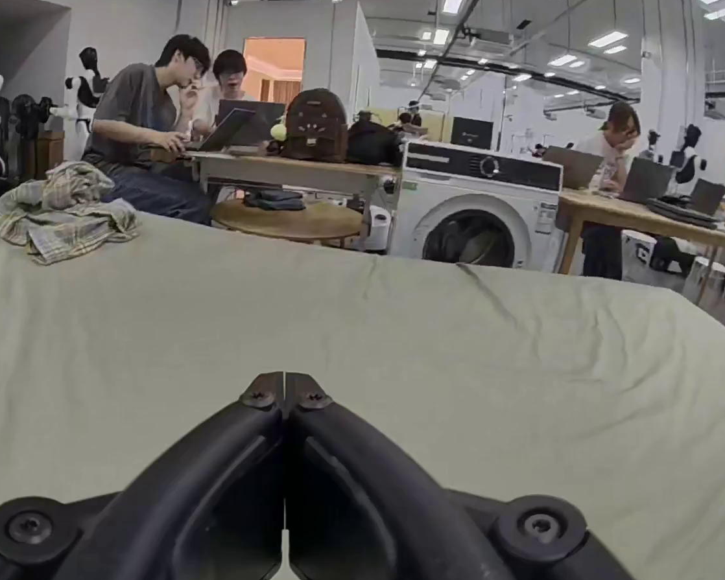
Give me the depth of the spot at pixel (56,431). 24.4 cm.
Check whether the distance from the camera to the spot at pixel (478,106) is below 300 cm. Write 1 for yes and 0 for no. 0
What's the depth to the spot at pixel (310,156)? 119.4 cm.
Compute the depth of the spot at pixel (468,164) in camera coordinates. 115.4 cm.
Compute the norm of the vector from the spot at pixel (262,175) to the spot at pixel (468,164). 78.6 cm.
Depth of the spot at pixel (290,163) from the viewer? 117.3 cm.
